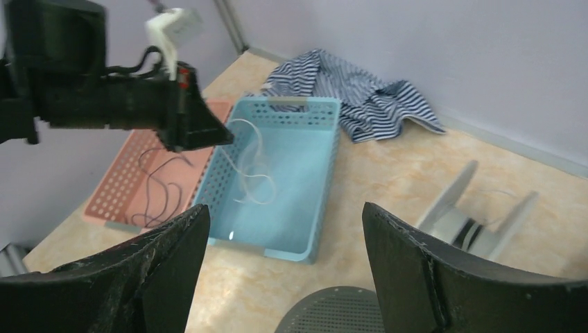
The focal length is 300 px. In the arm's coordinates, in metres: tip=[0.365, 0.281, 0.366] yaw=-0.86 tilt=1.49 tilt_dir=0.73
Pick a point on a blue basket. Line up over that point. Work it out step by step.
Blue basket: pixel (274, 229)
Going straight down, the gripper lands at: (336, 313)
Error right in the picture ≈ -0.100 m
Error up in the picture ≈ 0.149 m
Picture right, in the arm's axes = (cos(yaw), sin(yaw)) = (cos(-0.86), sin(-0.86)) = (0.652, -0.758)
Picture up, in the arm's axes = (-sin(yaw), cos(yaw)) = (0.758, 0.652)
Move = error right × picture right + error up × picture up = -0.100 × (0.652, -0.758) + 0.149 × (0.758, 0.652) = (0.048, 0.173) m
Goal = tip + move = (0.365, 0.281) + (0.048, 0.173) = (0.413, 0.454) m
Distance to move = √(0.048² + 0.173²) = 0.180 m
Lined up to begin with (within 0.02 m)? 0.180 ≥ 0.02, so no
